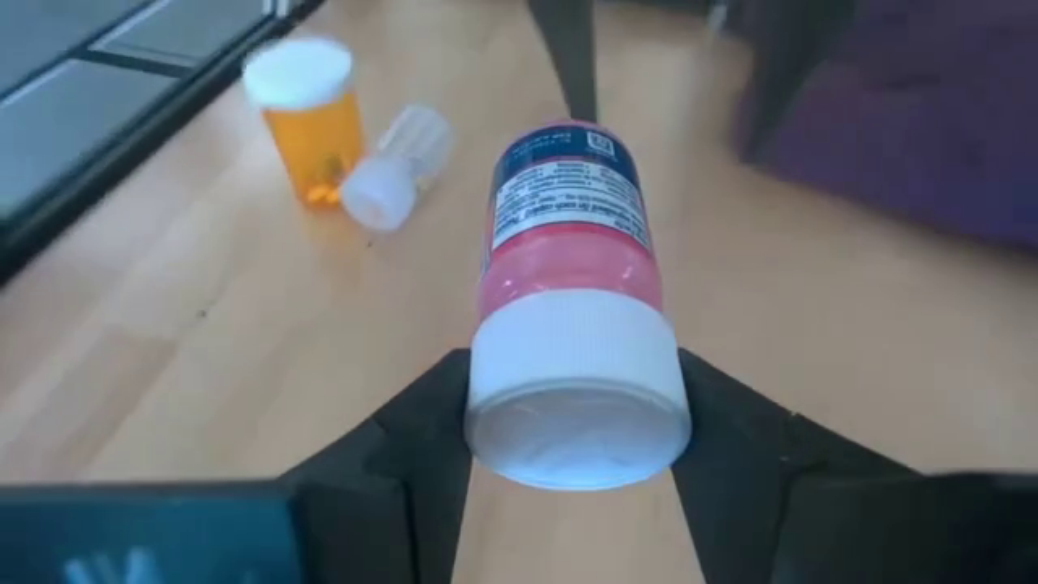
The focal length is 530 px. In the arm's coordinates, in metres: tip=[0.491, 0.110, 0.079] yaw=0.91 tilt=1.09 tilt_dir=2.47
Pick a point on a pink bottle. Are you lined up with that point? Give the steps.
Pink bottle: at (566, 244)
Spot straight below the gripper: (568, 381)
Offset right in the image ≈ -0.001 m
Offset up in the image ≈ 0.013 m
Image right, in the arm's axes = (cos(yaw), sin(yaw)) = (cos(0.91), sin(0.91)) = (0.614, 0.790)
Image up, in the arm's axes = (-sin(yaw), cos(yaw)) = (-0.790, 0.614)
Move = offset right · image right + offset up · image up = -0.001 · (0.614, 0.790) + 0.013 · (-0.790, 0.614) = (-0.011, 0.007) m
Target = tip + move = (0.491, 0.110) + (-0.011, 0.007) = (0.480, 0.117) m
Length of the move = √((-0.011)² + 0.007²) = 0.013 m
Lined up (within 0.02 m)? 0.013 < 0.02, so yes
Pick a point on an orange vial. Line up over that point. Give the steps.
Orange vial: at (305, 119)
Spot straight below the gripper: (568, 381)
Offset right in the image ≈ -0.098 m
Offset up in the image ≈ 0.139 m
Image right, in the arm's axes = (cos(yaw), sin(yaw)) = (cos(0.91), sin(0.91)) = (0.614, 0.790)
Image up, in the arm's axes = (-sin(yaw), cos(yaw)) = (-0.790, 0.614)
Move = offset right · image right + offset up · image up = -0.098 · (0.614, 0.790) + 0.139 · (-0.790, 0.614) = (-0.170, 0.008) m
Target = tip + move = (0.491, 0.110) + (-0.170, 0.008) = (0.321, 0.118) m
Length of the move = √((-0.170)² + 0.008²) = 0.170 m
Lined up before the move (within 0.02 m)? 0.170 ≥ 0.02, so no
